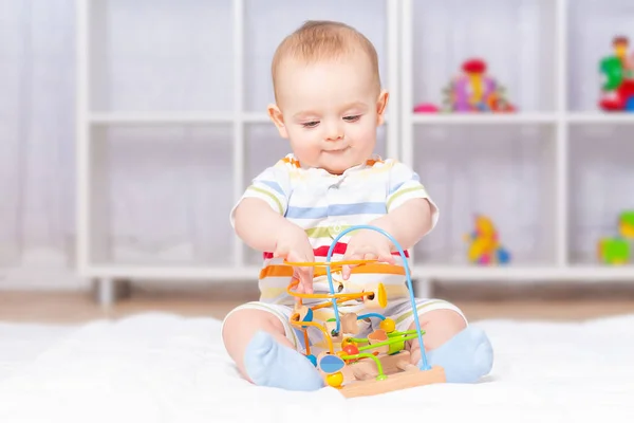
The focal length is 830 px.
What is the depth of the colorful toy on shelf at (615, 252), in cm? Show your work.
Edge pixels: (597, 250), (630, 250)
Physical size ≈ 9.2 cm
Apparent size = 630 − 597 = 33 px
Distance = focal length × physical size / apparent size = 830 × 9.2 / 33 = 231.4 cm
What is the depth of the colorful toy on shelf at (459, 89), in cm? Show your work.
Edge pixels: (413, 109), (516, 109)
Physical size ≈ 28.9 cm
Apparent size = 516 − 413 = 103 px
Distance = focal length × physical size / apparent size = 830 × 28.9 / 103 = 232.9 cm
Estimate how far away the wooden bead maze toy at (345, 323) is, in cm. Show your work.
Edge pixels: (346, 228), (398, 389)
Physical size ≈ 19.6 cm
Apparent size = √((398 − 346)² + (389 − 228)²) = 169 px
Distance = focal length × physical size / apparent size = 830 × 19.6 / 169 = 96.3 cm
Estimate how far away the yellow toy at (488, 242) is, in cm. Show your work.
Edge pixels: (484, 215), (484, 264)
Physical size ≈ 14.0 cm
Apparent size = 264 − 215 = 49 px
Distance = focal length × physical size / apparent size = 830 × 14.0 / 49 = 237.1 cm
